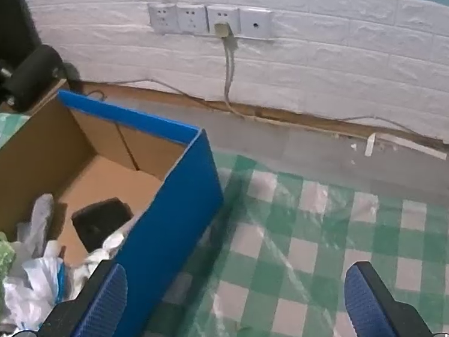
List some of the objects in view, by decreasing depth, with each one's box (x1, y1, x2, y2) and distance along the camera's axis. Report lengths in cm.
white wall socket: [148, 3, 179, 33], 91.5 cm
white wall socket: [177, 4, 209, 34], 89.2 cm
white wall socket: [206, 5, 240, 36], 85.2 cm
white wall socket: [239, 7, 273, 39], 84.8 cm
black plastic object: [71, 197, 133, 253], 38.1 cm

